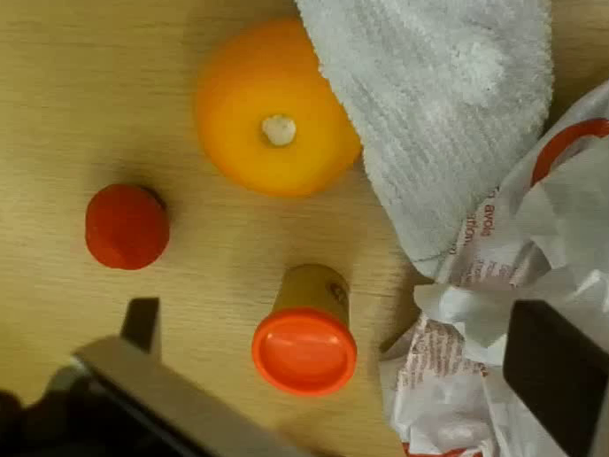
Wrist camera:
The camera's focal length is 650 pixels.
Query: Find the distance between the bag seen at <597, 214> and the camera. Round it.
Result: 9 inches
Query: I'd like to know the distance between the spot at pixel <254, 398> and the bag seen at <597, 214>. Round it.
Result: 10 inches
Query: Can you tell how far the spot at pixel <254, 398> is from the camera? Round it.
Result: 16 inches
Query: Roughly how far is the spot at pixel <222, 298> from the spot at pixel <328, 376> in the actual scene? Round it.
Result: 3 inches
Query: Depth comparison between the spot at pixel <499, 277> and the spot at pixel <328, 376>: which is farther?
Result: the spot at pixel <328, 376>
